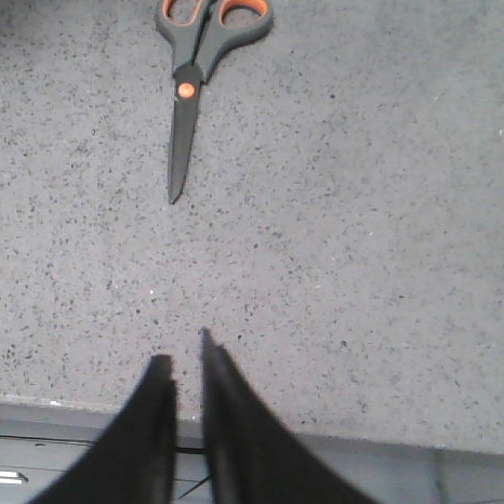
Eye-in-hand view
the scissors separation from fingertips (inches) ... 11.7
